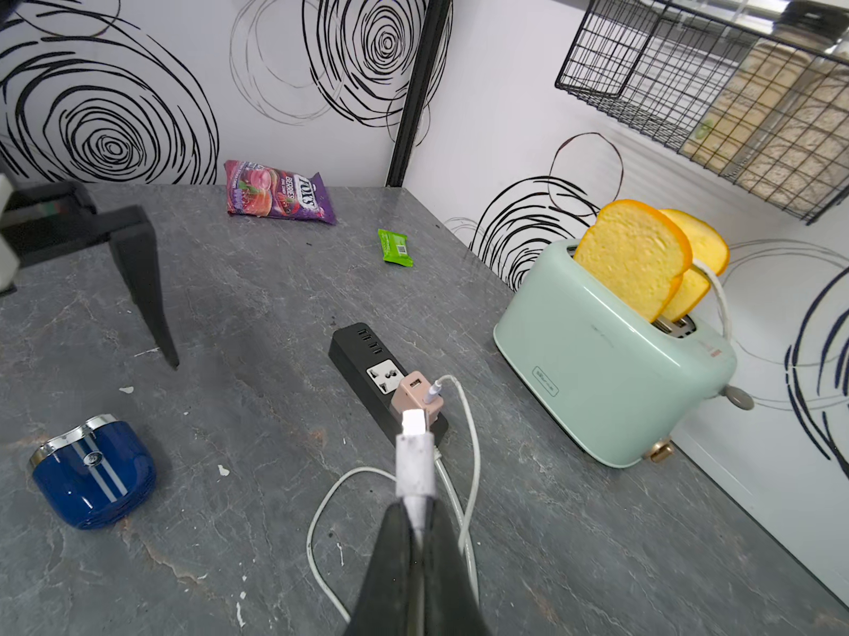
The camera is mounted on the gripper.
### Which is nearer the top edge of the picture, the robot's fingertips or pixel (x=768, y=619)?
The robot's fingertips

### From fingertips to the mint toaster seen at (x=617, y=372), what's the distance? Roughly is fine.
About 35cm

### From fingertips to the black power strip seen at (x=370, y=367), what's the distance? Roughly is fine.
About 29cm

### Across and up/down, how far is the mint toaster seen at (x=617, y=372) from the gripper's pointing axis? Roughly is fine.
Right: 21cm; down: 13cm

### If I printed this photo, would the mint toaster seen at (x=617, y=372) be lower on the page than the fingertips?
No

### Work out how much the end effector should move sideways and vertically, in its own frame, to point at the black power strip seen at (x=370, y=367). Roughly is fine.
Left: 5cm; down: 13cm

